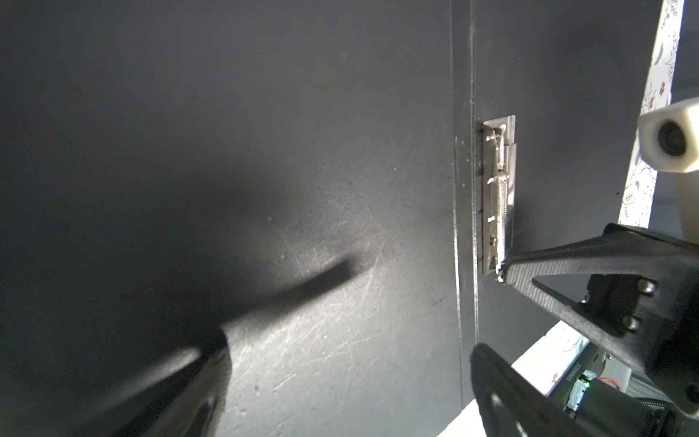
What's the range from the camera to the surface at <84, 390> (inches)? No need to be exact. about 3 in
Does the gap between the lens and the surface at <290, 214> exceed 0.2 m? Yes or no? no
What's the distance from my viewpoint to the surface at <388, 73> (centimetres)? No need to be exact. about 11 cm
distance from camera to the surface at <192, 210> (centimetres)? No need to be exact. about 8 cm
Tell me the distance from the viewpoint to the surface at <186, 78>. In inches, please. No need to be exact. about 3 in
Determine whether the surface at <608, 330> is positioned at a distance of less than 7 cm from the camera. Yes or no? no
